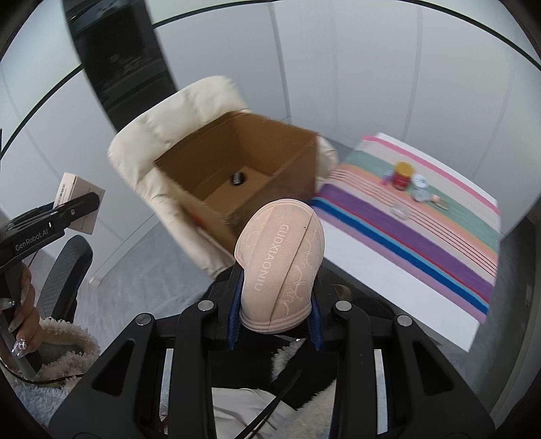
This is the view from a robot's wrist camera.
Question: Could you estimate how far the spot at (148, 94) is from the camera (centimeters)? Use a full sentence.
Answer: From where the picture was taken, the spot at (148, 94) is about 74.3 cm away.

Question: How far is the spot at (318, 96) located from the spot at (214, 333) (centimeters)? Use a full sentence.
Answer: The direct distance between the spot at (318, 96) and the spot at (214, 333) works out to 139.5 cm.

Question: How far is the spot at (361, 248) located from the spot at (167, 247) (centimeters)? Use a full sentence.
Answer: The direct distance between the spot at (361, 248) and the spot at (167, 247) works out to 100.2 cm.

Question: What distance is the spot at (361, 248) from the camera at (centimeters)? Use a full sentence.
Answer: The spot at (361, 248) is at a depth of 42.3 cm.

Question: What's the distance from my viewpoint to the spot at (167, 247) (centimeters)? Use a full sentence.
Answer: The picture puts the spot at (167, 247) at a depth of 105.0 cm.

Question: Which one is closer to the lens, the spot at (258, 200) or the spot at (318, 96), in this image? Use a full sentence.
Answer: Of the spot at (318, 96) and the spot at (258, 200), the one nearer the lens is the spot at (258, 200).

